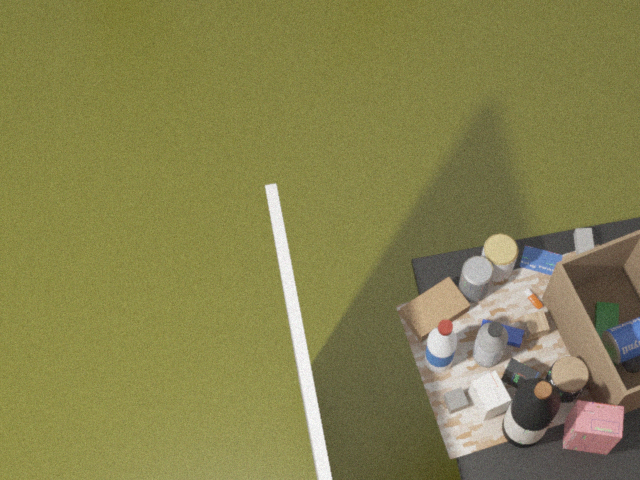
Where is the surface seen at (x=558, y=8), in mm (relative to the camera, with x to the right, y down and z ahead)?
(786, -763, 3932)

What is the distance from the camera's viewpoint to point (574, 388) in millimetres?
2458

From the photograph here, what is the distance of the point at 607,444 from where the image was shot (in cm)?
241.9

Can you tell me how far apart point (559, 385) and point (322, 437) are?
2.141ft

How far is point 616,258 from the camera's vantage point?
2.549 meters

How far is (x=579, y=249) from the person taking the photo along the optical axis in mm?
2638

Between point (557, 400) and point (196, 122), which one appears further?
point (196, 122)

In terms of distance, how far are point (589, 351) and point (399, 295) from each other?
1.177 m

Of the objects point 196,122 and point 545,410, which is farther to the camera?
point 196,122

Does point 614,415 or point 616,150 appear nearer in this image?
point 614,415

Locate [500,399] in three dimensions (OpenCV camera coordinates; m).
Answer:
(0.371, 0.328, 2.454)

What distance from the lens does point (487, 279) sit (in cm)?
252.4

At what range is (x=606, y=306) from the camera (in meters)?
2.593

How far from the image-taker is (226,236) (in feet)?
12.008

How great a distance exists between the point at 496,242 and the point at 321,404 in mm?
1070

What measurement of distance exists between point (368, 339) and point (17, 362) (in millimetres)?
1040

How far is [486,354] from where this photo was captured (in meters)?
2.492

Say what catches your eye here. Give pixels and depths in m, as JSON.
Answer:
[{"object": "block", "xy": [535, 325], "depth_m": 2.564}, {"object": "can", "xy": [501, 255], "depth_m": 2.557}]
